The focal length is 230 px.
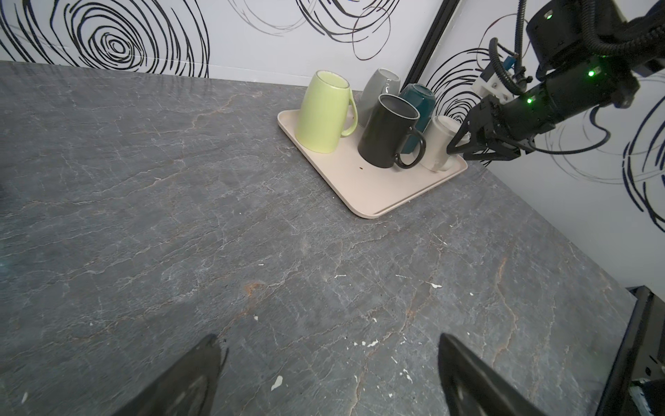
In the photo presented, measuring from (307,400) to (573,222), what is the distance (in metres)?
0.67

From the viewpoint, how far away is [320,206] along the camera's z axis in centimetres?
33.9

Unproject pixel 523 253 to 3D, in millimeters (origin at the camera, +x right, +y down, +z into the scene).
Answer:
(345, 73, 415)

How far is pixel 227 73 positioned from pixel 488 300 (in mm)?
639

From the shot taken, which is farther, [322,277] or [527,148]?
[527,148]

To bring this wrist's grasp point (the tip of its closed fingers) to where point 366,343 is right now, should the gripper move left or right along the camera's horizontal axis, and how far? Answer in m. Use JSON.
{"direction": "right", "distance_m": 0.037}

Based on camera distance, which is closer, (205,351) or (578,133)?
(205,351)

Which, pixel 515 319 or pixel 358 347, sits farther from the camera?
pixel 515 319

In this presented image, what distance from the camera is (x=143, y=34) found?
1.380 feet

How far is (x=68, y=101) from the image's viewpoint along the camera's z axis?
0.32 meters

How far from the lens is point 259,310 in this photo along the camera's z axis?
226mm

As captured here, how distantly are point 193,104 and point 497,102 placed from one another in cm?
49.6

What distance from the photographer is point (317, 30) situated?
0.55m

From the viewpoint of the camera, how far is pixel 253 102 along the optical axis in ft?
1.52

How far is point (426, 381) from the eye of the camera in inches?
9.11

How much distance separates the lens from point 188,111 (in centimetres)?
38.6

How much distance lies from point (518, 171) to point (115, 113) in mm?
830

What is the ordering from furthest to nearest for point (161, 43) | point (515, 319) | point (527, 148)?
point (161, 43), point (527, 148), point (515, 319)

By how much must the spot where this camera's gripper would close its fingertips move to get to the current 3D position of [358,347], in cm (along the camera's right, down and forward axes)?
(2.8, 7.8, 13.8)

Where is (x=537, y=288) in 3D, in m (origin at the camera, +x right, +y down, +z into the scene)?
(0.328, 0.117, 0.367)

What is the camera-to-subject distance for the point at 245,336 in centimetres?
21.0

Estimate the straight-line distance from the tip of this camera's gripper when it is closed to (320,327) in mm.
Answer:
151

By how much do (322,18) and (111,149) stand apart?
1.643ft

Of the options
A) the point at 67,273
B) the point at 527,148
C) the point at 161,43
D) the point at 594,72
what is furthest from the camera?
the point at 161,43

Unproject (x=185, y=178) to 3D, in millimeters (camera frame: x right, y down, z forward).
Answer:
(-185, -38, 298)

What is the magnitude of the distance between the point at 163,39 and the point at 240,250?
0.44 m

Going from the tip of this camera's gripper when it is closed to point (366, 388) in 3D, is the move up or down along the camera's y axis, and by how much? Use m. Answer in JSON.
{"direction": "down", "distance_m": 0.102}
